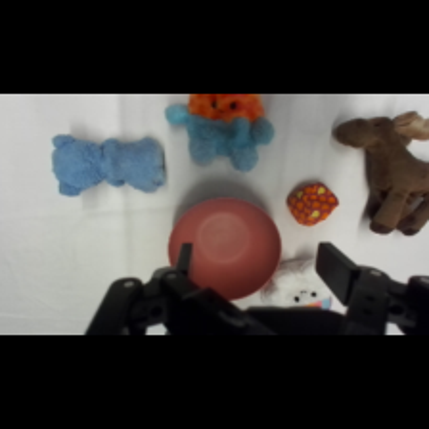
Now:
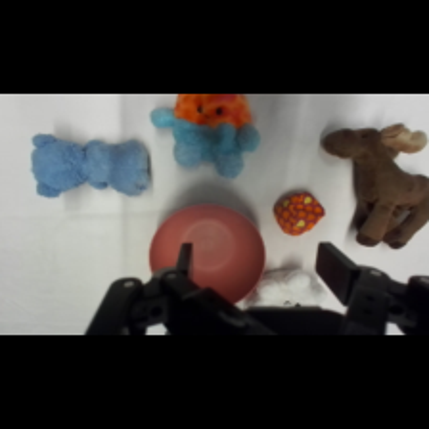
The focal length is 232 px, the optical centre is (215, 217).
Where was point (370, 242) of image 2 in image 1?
[384, 230]
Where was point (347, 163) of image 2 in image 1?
[359, 153]
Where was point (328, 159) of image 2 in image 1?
[341, 149]
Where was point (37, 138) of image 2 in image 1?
[57, 139]
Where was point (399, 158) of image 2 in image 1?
[412, 145]
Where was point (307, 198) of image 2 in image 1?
[320, 188]
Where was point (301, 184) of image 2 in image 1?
[315, 175]
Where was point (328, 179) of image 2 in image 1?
[340, 169]
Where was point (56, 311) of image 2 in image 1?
[78, 306]
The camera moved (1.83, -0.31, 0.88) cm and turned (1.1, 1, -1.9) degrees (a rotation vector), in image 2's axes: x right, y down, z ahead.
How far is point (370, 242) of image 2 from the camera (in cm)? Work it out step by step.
In image 1: (384, 230)
Lens distortion: small
Corrected for the turn = (384, 230) rotated by (-1.1, -1, 1.9) degrees = (378, 240)
Parallax in x = 378 - 370 = 8 px, too small to triangulate
Estimated depth: about 35.8 cm
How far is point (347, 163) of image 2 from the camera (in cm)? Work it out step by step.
In image 1: (359, 153)
Lens distortion: small
Corrected for the turn = (359, 153) rotated by (-1.1, -1, 1.9) degrees = (355, 163)
Parallax in x = 355 - 347 = 8 px, too small to triangulate
Estimated depth: about 37.3 cm
